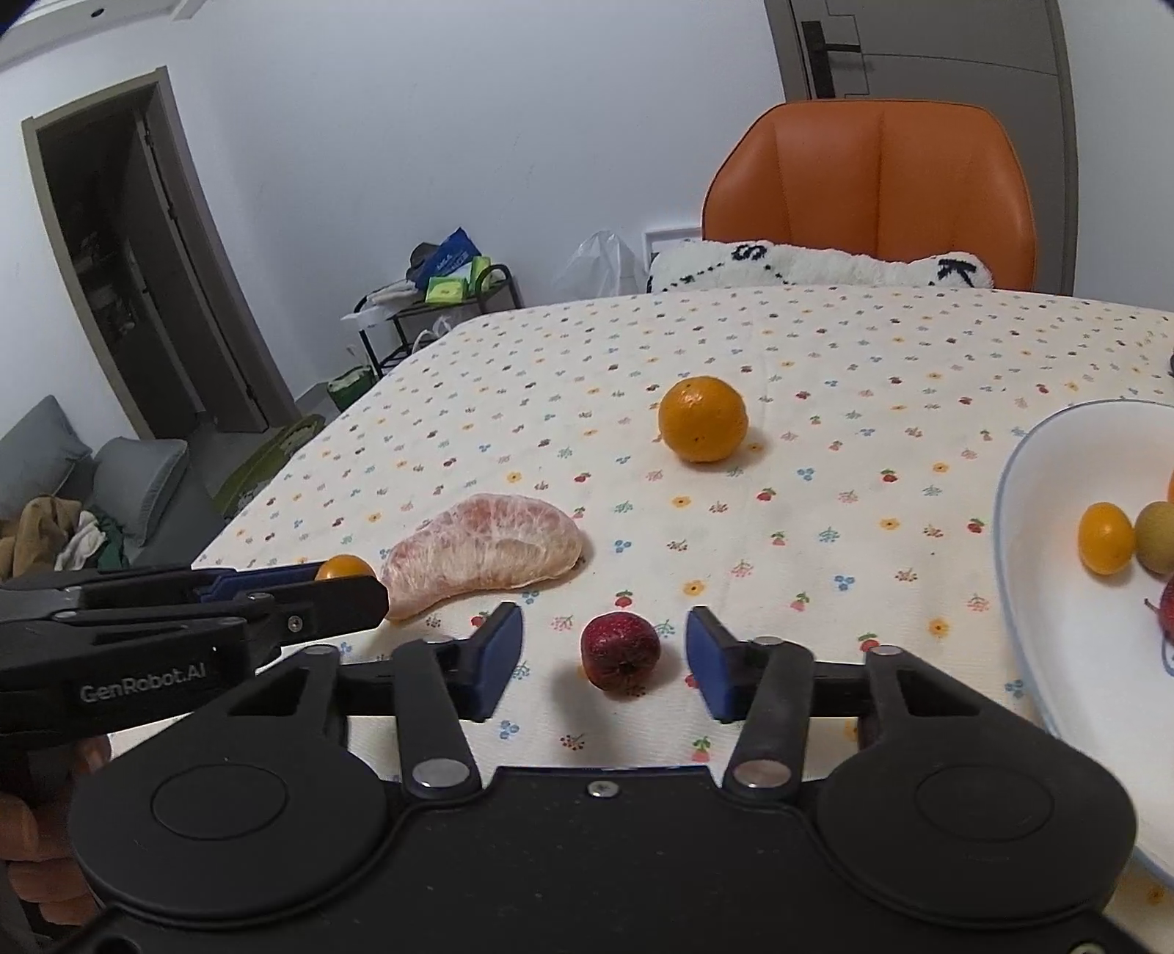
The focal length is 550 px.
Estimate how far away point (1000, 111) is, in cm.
93.2
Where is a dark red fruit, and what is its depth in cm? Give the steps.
Location: (621, 652)
Endpoints: (581, 633), (653, 669)
Size in the image = sqrt((653 - 581)^2 + (669 - 633)^2) = 80 px
Real size: about 2.5 cm
Distance = focal length * real size / size in the image = 550 * 2.5 / 80 = 17.2 cm
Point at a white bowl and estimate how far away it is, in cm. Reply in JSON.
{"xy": [1028, 470], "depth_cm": 14.4}
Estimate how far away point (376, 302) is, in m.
1.794
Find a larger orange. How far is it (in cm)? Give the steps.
Location: (702, 418)
Endpoints: (657, 420), (748, 420)
Size in the image = 748 - 657 = 91 px
Real size: about 4.0 cm
Distance = focal length * real size / size in the image = 550 * 4.0 / 91 = 24.2 cm
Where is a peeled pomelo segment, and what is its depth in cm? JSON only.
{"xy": [487, 551], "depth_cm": 21.4}
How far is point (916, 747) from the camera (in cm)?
5.6
